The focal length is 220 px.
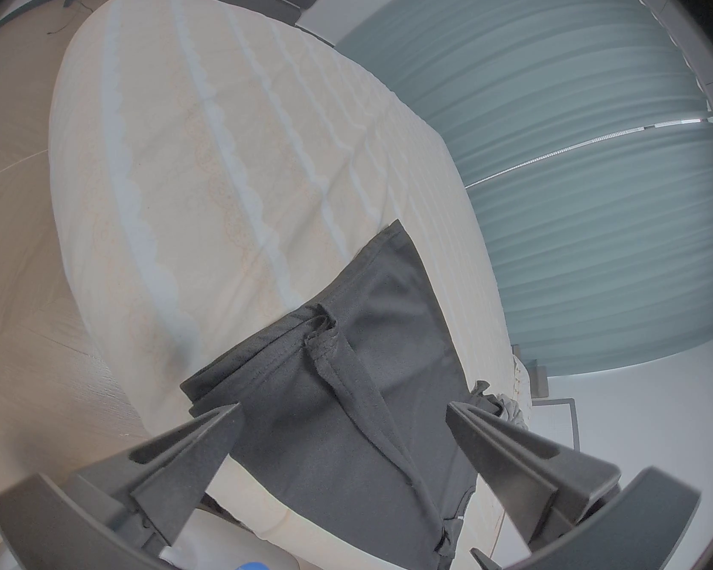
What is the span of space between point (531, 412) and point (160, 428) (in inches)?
81.28

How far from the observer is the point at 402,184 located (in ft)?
1.20

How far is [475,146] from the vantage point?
4.107 feet

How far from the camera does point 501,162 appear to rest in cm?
121.1

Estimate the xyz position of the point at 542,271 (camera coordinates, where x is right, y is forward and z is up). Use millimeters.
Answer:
(1313, 1308, 114)

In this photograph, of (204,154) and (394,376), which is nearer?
(204,154)

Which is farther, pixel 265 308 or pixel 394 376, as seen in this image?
pixel 394 376

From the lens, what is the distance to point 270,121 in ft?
0.57

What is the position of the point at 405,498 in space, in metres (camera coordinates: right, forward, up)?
(0.060, 0.182, -0.239)

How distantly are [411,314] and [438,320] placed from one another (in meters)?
0.09

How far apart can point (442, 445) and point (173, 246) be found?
0.39 metres

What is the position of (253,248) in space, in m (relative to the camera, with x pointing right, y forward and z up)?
(-0.069, 0.139, 0.025)

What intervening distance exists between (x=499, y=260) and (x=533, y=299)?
409 mm

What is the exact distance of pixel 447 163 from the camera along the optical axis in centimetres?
90.3

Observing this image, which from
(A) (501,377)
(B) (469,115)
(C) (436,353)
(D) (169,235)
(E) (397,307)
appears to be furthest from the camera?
(B) (469,115)

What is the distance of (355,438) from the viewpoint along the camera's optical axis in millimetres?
151

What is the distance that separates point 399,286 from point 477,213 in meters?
1.49

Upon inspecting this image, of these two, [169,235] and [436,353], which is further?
[436,353]

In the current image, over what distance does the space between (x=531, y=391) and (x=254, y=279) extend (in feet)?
6.83

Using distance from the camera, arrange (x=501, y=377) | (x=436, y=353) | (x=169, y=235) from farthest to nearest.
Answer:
(x=501, y=377) → (x=436, y=353) → (x=169, y=235)

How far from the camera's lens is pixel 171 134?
10.4 centimetres

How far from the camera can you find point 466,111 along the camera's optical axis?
1183mm

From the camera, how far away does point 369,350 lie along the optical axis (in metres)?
0.19
